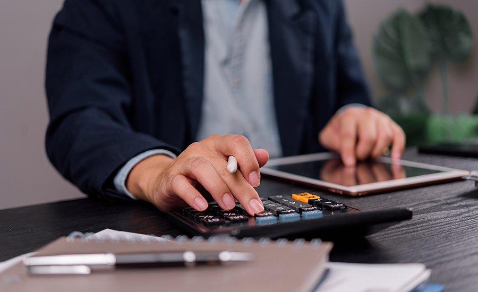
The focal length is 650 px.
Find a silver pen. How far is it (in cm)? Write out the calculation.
Pixel: (128, 260)
Edges: (24, 265), (252, 255)
Apparent span = √((252 - 24)² + (265 - 255)²) = 228 px
True span ≈ 13.7 cm
Distance = focal length · true span / apparent span = 650 · 13.7 / 228 = 39.1 cm
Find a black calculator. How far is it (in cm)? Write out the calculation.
Pixel: (287, 218)
Edges: (170, 220), (410, 216)
Apparent span = √((410 - 170)² + (220 - 216)²) = 240 px
True span ≈ 18.0 cm
Distance = focal length · true span / apparent span = 650 · 18.0 / 240 = 48.8 cm
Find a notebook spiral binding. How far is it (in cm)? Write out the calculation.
Pixel: (194, 239)
Edges: (66, 237), (321, 241)
Apparent span = √((321 - 66)² + (241 - 237)²) = 255 px
True span ≈ 17.8 cm
Distance = focal length · true span / apparent span = 650 · 17.8 / 255 = 45.4 cm
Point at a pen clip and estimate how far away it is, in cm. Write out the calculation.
Pixel: (59, 269)
Edges: (26, 269), (91, 269)
Apparent span = 91 - 26 = 65 px
True span ≈ 3.9 cm
Distance = focal length · true span / apparent span = 650 · 3.9 / 65 = 39.0 cm
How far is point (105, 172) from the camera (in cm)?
70.8
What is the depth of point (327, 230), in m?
0.472
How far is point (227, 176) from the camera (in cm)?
56.5
